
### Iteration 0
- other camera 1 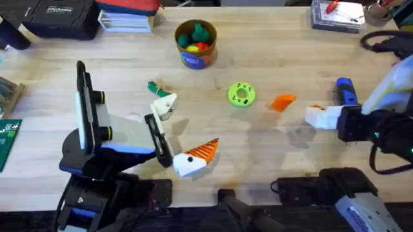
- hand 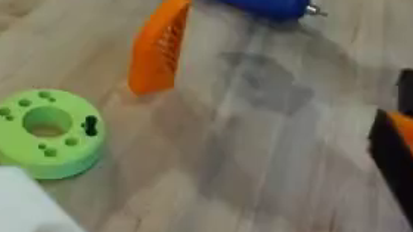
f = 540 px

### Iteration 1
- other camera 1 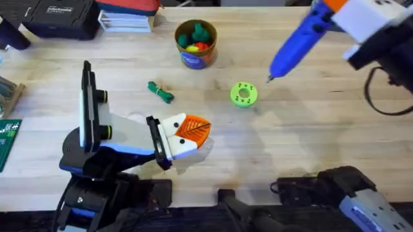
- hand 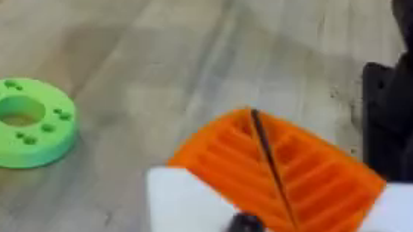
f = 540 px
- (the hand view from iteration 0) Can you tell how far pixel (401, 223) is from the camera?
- Maybe 16.7 inches.

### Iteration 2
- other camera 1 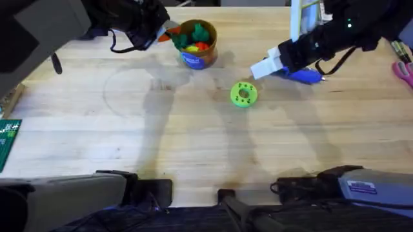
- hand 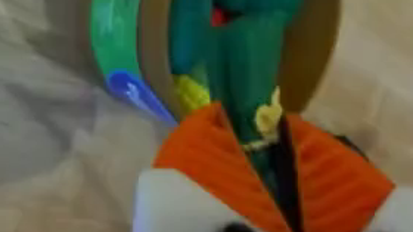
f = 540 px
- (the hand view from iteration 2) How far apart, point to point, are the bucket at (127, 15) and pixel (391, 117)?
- Estimated: 16.8 inches.
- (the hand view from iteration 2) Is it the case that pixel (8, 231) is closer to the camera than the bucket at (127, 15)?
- nope
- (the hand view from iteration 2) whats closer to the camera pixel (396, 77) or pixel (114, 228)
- Pixel (114, 228) sits closer.
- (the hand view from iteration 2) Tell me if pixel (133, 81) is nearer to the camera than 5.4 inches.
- nope
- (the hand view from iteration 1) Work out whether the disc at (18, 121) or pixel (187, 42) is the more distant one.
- Pixel (187, 42) is farther.
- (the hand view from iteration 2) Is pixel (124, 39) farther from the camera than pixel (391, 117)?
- nope
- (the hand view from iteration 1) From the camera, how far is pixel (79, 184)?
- It's about 14.7 inches away.
